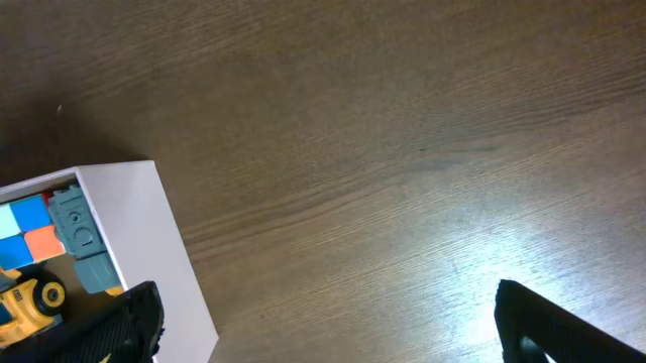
### Determine if the end effector, advanced 7 inches along its pointing direction, would still be short of the yellow toy vehicle near (32, 300). Yes or no?
no

### How far must I translate sideways so my jaws align with the yellow toy vehicle near (32, 300)? Answer in a sentence.
Laterally, the yellow toy vehicle near (32, 300) lies away from the gripper tips by 9.6 inches to the left.

### Which vertical way does the arm shift, in its camera's picture, to aim straight at the yellow toy vehicle near (32, 300)? Answer in a sentence.
As shown by the wrist cam, the gripper reaches the yellow toy vehicle near (32, 300) in aim by moving down.

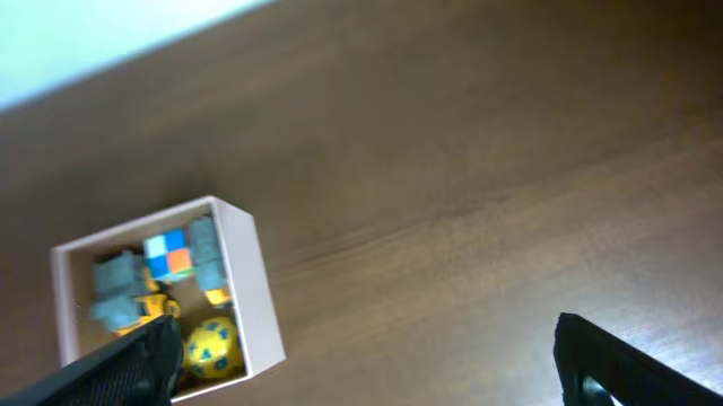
### Determine if the end effector, advanced 26 inches along its pointing direction, would still be short of the multicoloured cube near (166, 246). Yes or no?
no

### How far must I translate sideways so my jaws align with the multicoloured cube near (166, 246)? Answer in a sentence.
Laterally, the multicoloured cube near (166, 246) lies away from the gripper tips by 9.0 inches to the left.

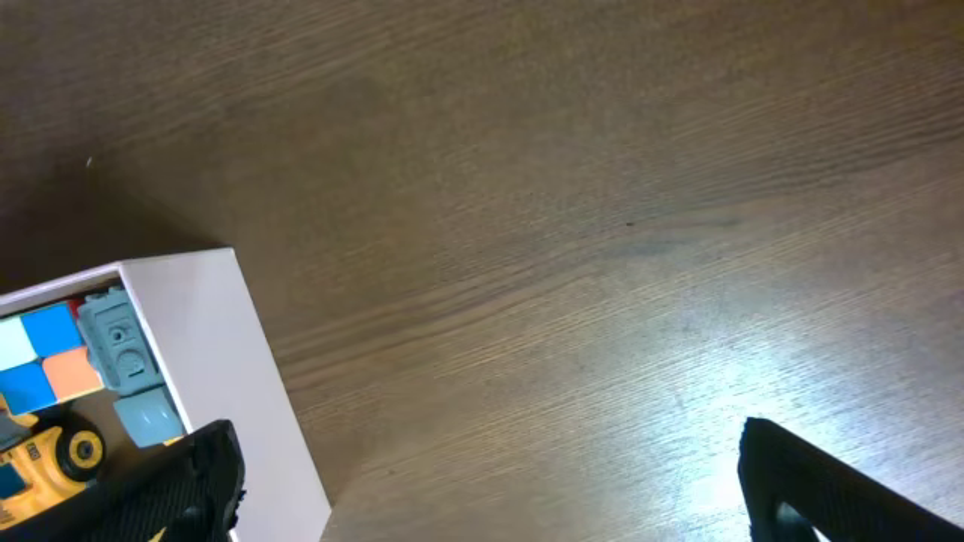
### Determine if the end effector, advanced 2.7 inches along its pointing direction, would still be short of the yellow toy vehicle near (51, 456). Yes or no?
yes

### How far must I translate sideways so my jaws align with the yellow toy vehicle near (51, 456)? Answer in a sentence.
Laterally, the yellow toy vehicle near (51, 456) lies away from the gripper tips by 9.5 inches to the left.

